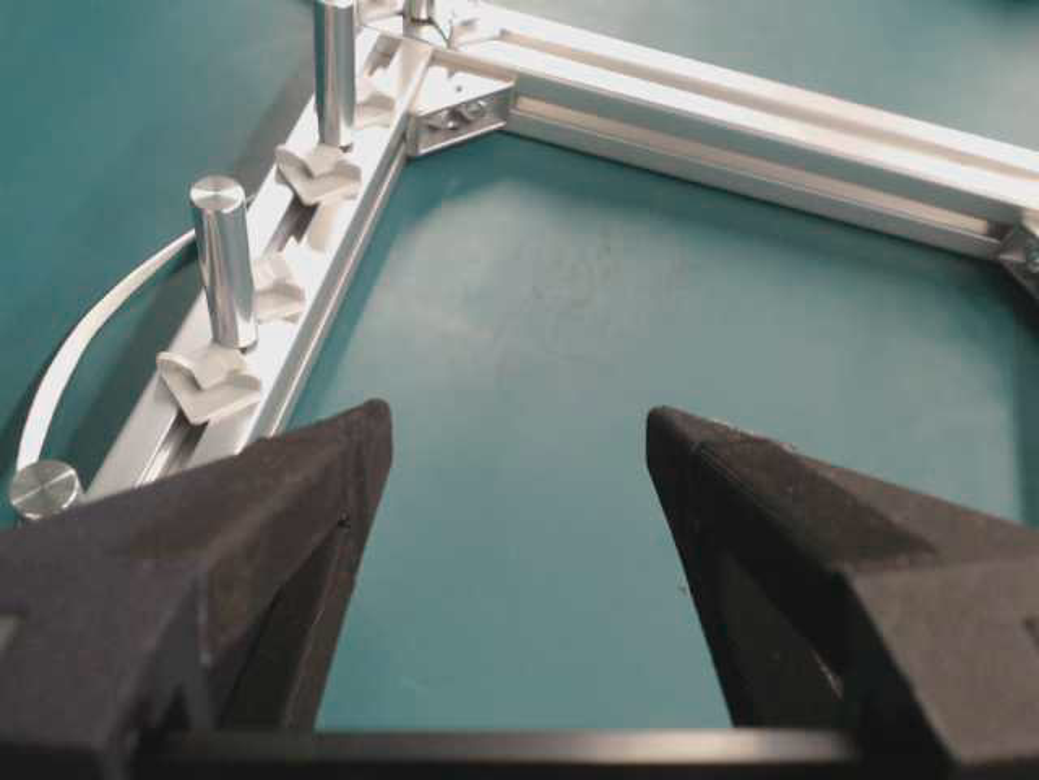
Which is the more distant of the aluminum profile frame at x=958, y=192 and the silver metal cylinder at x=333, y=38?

aluminum profile frame

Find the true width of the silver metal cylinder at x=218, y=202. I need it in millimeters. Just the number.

11

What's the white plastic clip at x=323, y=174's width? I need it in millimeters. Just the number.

23

